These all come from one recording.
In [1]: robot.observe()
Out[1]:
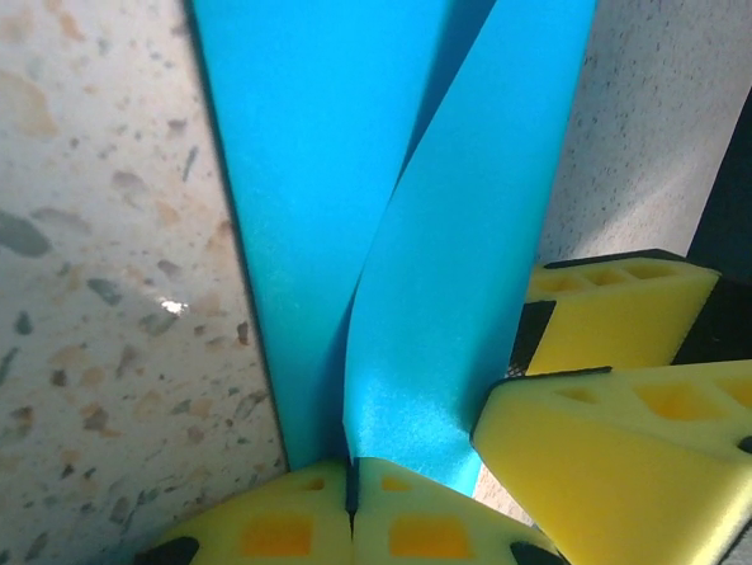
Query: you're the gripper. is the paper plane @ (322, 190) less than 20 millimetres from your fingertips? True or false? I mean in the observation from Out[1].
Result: False
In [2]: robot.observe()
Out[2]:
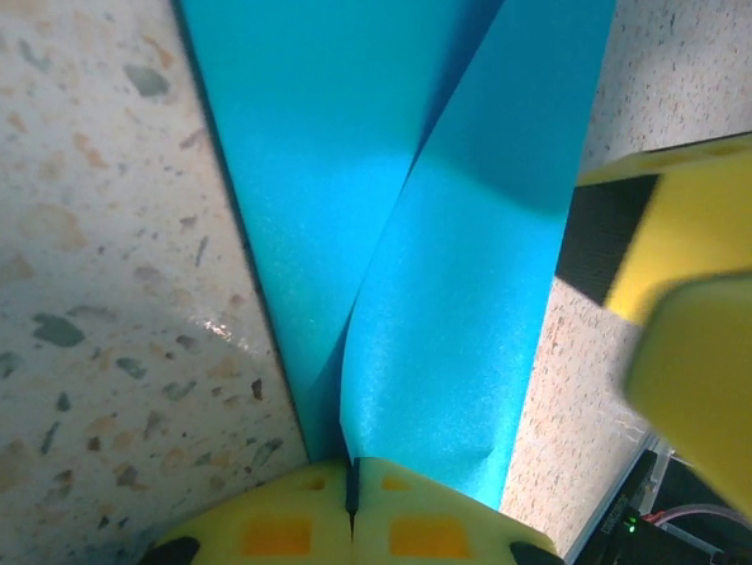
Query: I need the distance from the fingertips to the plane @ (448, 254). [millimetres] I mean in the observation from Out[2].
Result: 46 millimetres
